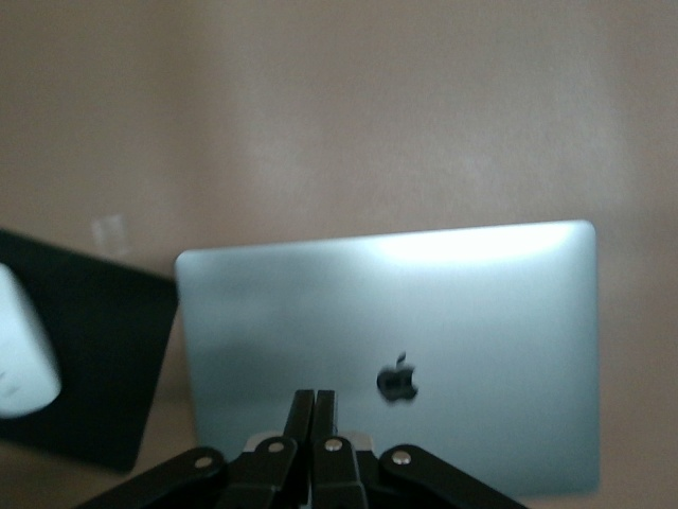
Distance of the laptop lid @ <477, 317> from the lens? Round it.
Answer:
about 0.30 meters
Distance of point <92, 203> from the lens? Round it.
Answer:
about 0.30 meters
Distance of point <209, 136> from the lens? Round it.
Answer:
about 0.29 meters
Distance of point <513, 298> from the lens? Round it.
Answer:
about 0.30 meters
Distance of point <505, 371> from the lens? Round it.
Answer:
about 0.30 meters
